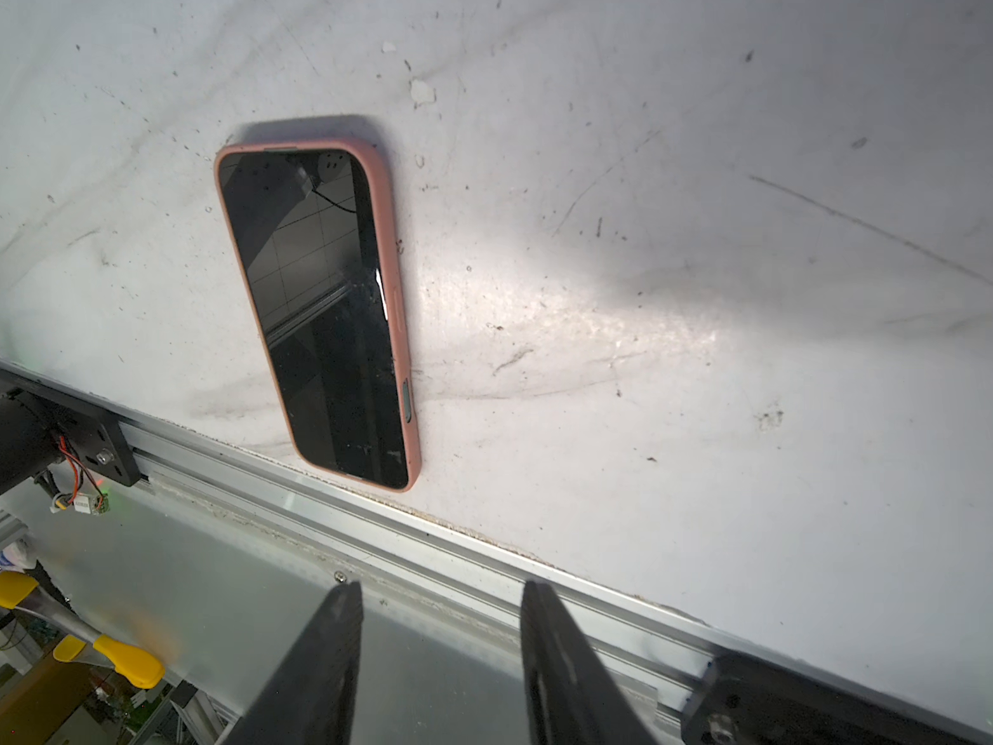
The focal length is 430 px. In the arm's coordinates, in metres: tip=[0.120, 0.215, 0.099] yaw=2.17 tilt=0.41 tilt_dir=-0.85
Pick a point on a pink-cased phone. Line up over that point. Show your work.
Pink-cased phone: pixel (357, 148)
Going straight down, the gripper lands at: (536, 396)
Offset right in the image ~ -0.064 m
Offset up in the image ~ 0.080 m
Image right, in the arm's axes = (cos(yaw), sin(yaw)) = (cos(2.17), sin(2.17)) = (-0.564, 0.826)
Image up, in the arm's axes = (-sin(yaw), cos(yaw)) = (-0.826, -0.564)
Move = offset right * image right + offset up * image up = -0.064 * (-0.564, 0.826) + 0.080 * (-0.826, -0.564) = (-0.030, -0.098) m
New position = tip + move = (0.120, 0.215) + (-0.030, -0.098) = (0.090, 0.117) m
Length of the move = sqrt((-0.030)**2 + (-0.098)**2) = 0.102 m
Lined up before moving (within 0.02 m)? 0.102 >= 0.02, so no
